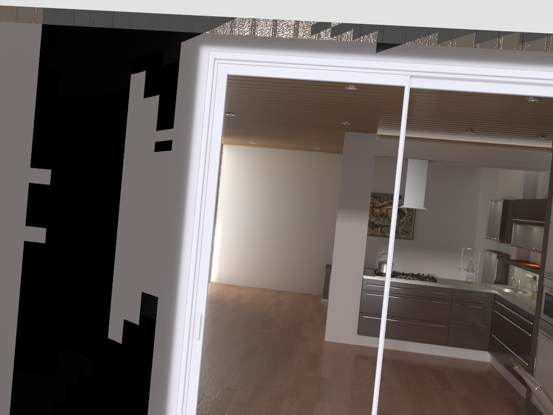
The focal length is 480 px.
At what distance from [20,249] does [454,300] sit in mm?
4864

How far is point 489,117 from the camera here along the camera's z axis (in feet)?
14.5

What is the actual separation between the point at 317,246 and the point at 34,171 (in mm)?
6637

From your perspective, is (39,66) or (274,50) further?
(39,66)

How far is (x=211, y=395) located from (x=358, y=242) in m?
2.77

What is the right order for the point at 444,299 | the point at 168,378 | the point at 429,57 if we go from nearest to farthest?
1. the point at 429,57
2. the point at 168,378
3. the point at 444,299

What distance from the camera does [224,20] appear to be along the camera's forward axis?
2.78 m

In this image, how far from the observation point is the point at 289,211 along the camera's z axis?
30.1ft

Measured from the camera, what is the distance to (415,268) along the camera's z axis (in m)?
8.89

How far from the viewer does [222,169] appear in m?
9.31

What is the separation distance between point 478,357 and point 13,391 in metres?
5.15

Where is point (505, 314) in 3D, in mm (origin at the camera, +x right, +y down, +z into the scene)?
(2594, 1207, 5420)

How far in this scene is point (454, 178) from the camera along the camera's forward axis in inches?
346

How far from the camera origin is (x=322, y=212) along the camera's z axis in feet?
29.8

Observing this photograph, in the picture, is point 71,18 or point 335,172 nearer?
point 71,18

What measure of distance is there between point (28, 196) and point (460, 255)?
25.2ft

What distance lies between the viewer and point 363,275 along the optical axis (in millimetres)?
6061

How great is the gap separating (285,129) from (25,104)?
3.91 m

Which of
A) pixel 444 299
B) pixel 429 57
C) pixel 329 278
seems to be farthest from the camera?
pixel 329 278

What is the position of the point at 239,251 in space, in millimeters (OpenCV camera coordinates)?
(-718, 854, 9292)

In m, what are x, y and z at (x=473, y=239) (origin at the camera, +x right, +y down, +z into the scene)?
(3.61, 0.58, 8.75)

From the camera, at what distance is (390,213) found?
8.92 metres

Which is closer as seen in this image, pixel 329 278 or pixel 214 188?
pixel 214 188
